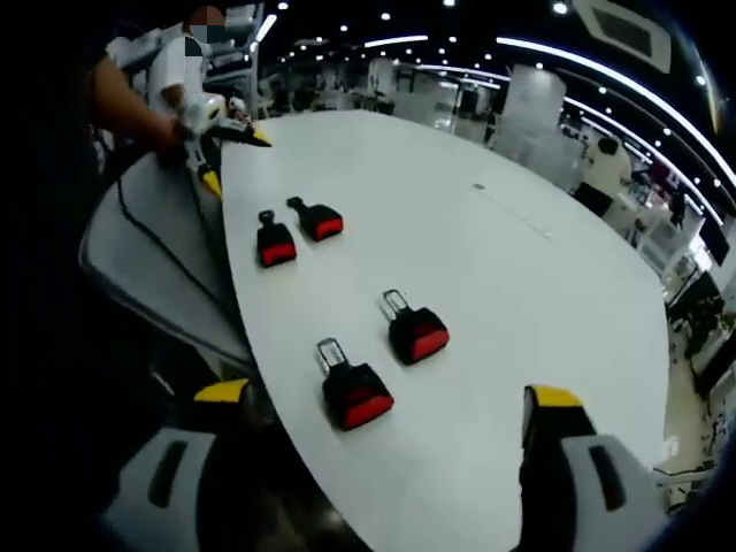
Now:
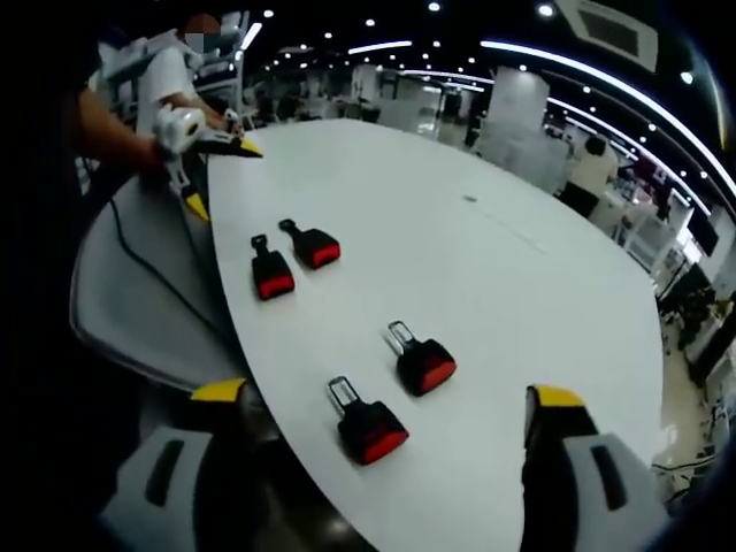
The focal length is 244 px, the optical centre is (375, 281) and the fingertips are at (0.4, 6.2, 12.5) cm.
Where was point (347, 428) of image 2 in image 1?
[331, 390]
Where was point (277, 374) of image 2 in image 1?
[270, 336]
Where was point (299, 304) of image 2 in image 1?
[299, 271]
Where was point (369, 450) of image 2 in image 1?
[351, 415]
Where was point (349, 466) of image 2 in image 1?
[331, 432]
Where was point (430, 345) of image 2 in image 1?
[423, 313]
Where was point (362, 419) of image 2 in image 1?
[347, 381]
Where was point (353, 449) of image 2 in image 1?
[336, 413]
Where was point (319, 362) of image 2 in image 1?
[311, 326]
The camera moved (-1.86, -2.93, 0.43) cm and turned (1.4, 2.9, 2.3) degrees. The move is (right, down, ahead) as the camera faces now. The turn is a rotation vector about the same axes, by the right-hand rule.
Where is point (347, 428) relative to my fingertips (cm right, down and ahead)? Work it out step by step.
Same point in image 1: (331, 390)
Lens distortion: too large to triangulate
Depth ≈ 18.0 cm
Right of the camera ≈ -2.4 cm
Down from the camera ≈ 12.5 cm
Offset = (right, down, depth) - fingertips = (-2.4, 12.5, 18.0) - (0.4, 6.2, 12.5) = (-2.8, 6.3, 5.5) cm
If I closed now, would that point be between the fingertips? no
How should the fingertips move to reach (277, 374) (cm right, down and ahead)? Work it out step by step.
Same point in image 1: (270, 336)
Lens distortion: too large to triangulate
Depth ≈ 23.0 cm
Right of the camera ≈ -10.4 cm
Down from the camera ≈ 9.8 cm
Offset = (right, down, depth) - fingertips = (-10.4, 9.8, 23.0) - (0.4, 6.2, 12.5) = (-10.8, 3.6, 10.5) cm
If I closed now, would that point be between the fingertips? no
